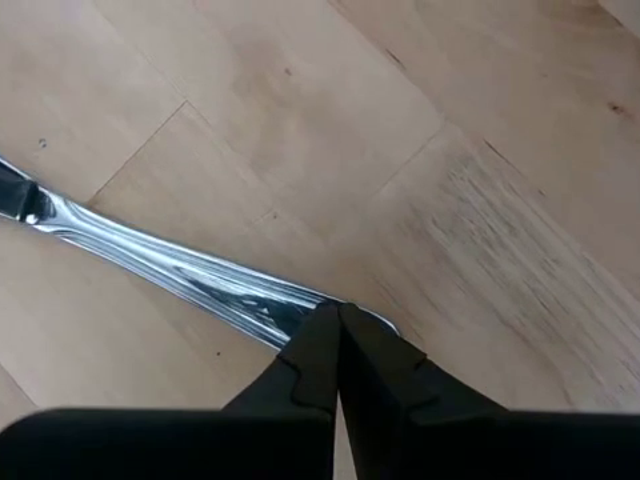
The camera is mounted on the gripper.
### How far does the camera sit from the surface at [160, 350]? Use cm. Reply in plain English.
The camera is 11.4 cm from the surface at [160, 350].

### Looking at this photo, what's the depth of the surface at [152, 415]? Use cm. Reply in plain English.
About 3.4 cm from the camera.

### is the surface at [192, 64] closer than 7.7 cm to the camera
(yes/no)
no

